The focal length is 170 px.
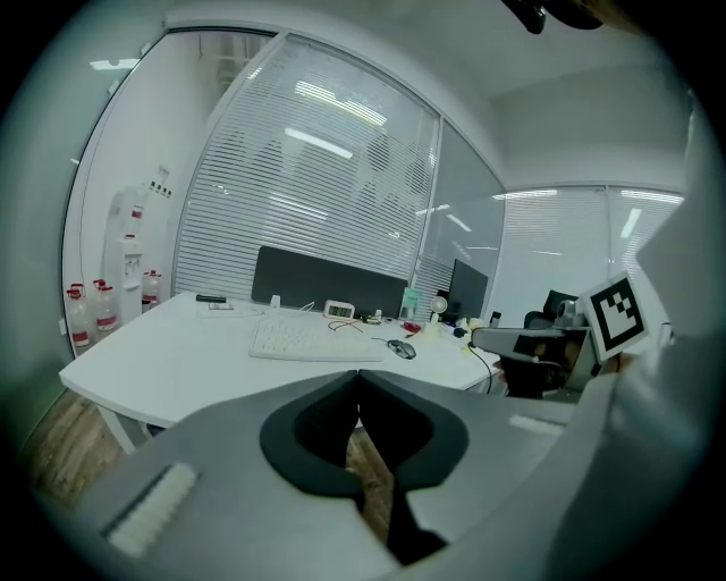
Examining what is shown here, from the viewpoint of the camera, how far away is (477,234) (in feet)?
4.470

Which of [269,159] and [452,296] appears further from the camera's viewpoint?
[452,296]

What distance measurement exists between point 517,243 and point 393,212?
1695 millimetres

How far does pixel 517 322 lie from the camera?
4.628 ft

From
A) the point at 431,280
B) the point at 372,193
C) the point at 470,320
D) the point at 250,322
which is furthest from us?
the point at 470,320

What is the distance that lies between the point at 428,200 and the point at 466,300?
776 mm

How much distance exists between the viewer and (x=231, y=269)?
0.625 metres

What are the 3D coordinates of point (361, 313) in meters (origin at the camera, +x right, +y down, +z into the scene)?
(0.005, 0.135, 0.898)

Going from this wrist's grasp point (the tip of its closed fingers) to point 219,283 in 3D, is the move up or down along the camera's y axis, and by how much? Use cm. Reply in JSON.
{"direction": "up", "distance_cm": 7.6}

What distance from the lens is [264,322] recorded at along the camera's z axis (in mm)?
531

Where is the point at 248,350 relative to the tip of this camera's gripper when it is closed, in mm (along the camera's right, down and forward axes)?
(-263, 88, 229)

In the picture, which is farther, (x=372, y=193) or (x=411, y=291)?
(x=411, y=291)

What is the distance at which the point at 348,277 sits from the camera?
82.3cm

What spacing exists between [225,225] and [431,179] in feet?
4.034

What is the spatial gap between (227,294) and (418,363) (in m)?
0.797

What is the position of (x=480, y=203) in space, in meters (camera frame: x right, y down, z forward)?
(1.143, -0.808, 1.337)

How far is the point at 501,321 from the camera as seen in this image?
1.539 meters

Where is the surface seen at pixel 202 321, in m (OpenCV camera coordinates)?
(-0.464, 0.098, 0.394)

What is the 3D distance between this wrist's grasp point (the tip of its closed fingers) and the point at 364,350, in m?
0.403

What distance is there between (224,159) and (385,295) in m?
1.031

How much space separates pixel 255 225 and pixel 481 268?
6.052ft

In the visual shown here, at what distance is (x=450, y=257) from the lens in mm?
1221

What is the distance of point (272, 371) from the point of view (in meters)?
0.315

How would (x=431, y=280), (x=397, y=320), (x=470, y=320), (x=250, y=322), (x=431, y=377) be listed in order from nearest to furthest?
1. (x=431, y=377)
2. (x=250, y=322)
3. (x=397, y=320)
4. (x=431, y=280)
5. (x=470, y=320)

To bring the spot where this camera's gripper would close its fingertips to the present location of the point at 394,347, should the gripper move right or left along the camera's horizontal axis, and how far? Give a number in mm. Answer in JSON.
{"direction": "right", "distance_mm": 111}

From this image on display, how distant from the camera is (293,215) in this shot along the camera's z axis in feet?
2.317

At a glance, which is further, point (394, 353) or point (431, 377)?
point (394, 353)
